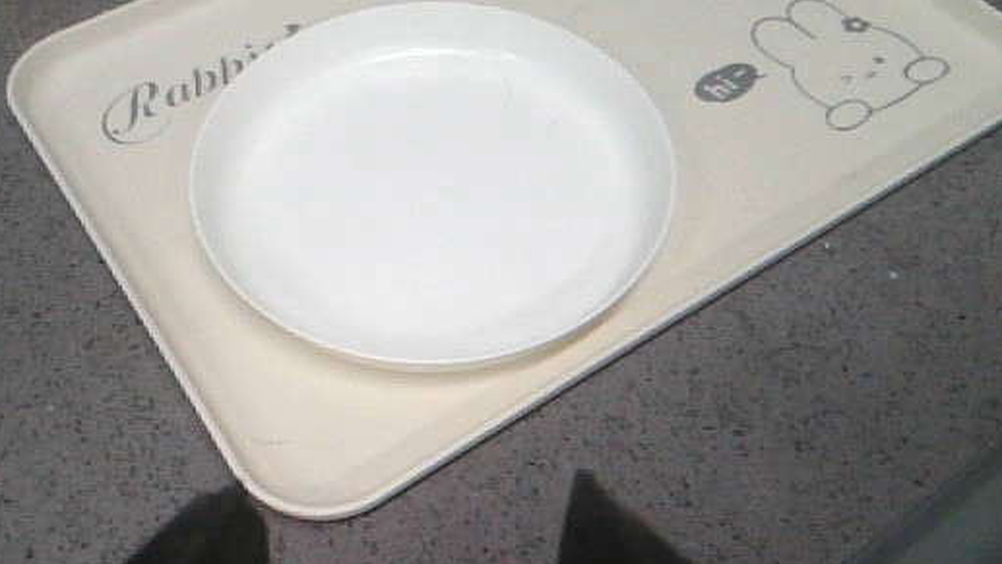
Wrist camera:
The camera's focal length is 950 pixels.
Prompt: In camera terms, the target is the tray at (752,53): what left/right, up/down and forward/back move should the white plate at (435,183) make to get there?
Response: right 13.7 cm, up 6.1 cm, forward 3.3 cm

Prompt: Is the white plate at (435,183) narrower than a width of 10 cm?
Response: no

